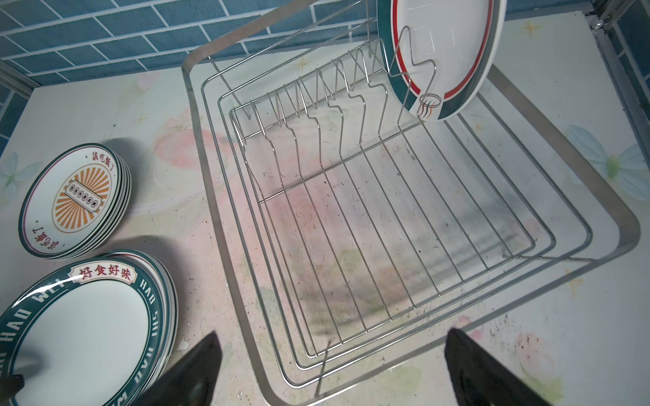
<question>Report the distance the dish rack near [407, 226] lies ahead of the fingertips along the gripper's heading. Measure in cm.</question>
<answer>20.4 centimetres</answer>
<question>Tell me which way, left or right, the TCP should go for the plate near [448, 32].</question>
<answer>Right</answer>
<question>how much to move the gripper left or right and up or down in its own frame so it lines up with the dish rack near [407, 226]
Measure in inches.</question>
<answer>Right 4.2 inches and down 2.6 inches</answer>
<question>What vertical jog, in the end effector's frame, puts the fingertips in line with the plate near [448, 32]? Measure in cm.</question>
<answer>Up 14.0 centimetres</answer>
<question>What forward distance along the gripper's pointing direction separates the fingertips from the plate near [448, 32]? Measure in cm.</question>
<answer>24.7 centimetres</answer>
